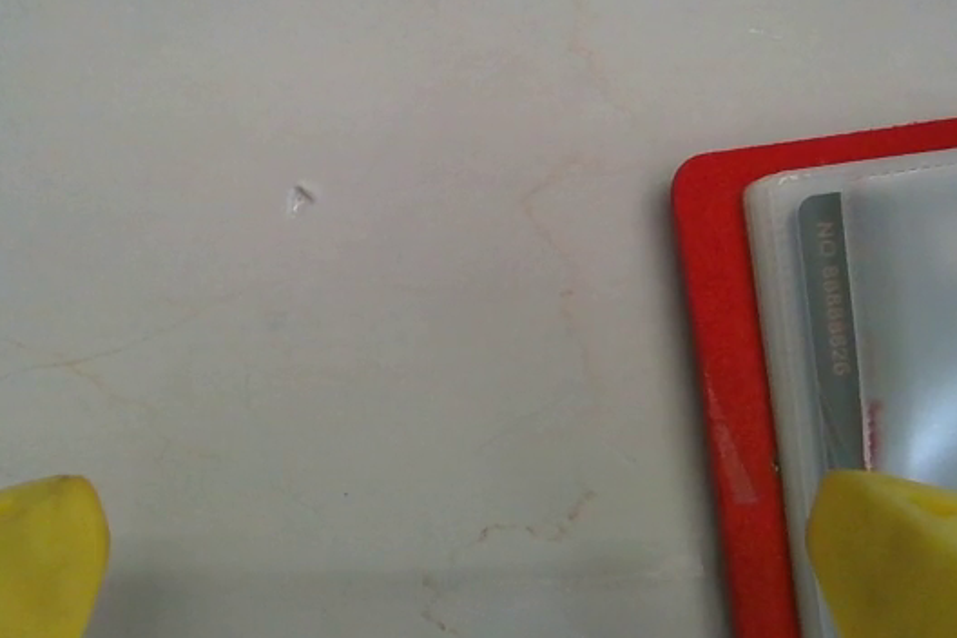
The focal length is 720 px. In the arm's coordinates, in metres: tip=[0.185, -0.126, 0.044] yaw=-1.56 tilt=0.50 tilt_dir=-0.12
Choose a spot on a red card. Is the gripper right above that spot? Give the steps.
Red card: pixel (709, 183)
Spot straight below the gripper: (442, 453)
Error right in the picture ≈ 0.047 m
Error up in the picture ≈ 0.045 m
Picture right, in the arm's axes = (cos(yaw), sin(yaw)) = (cos(-1.56), sin(-1.56)) = (0.011, -1.000)
Picture up, in the arm's axes = (-sin(yaw), cos(yaw)) = (1.000, 0.011)
Move = error right × picture right + error up × picture up = 0.047 × (0.011, -1.000) + 0.045 × (1.000, 0.011) = (0.046, -0.047) m
New position = tip + move = (0.185, -0.126) + (0.046, -0.047) = (0.231, -0.173) m
Distance to move = √(0.046² + (-0.047)²) = 0.066 m
Lined up (within 0.02 m)? 0.066 ≥ 0.02, so no
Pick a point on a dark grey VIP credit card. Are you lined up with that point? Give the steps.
Dark grey VIP credit card: pixel (818, 218)
Spot straight below the gripper: (442, 453)
Error right in the picture ≈ 0.065 m
Error up in the picture ≈ 0.039 m
Picture right, in the arm's axes = (cos(yaw), sin(yaw)) = (cos(-1.56), sin(-1.56)) = (0.011, -1.000)
Picture up, in the arm's axes = (-sin(yaw), cos(yaw)) = (1.000, 0.011)
Move = error right × picture right + error up × picture up = 0.065 × (0.011, -1.000) + 0.039 × (1.000, 0.011) = (0.040, -0.065) m
New position = tip + move = (0.185, -0.126) + (0.040, -0.065) = (0.225, -0.191) m
Distance to move = √(0.040² + (-0.065)²) = 0.076 m
Lined up (within 0.02 m)? 0.076 ≥ 0.02, so no
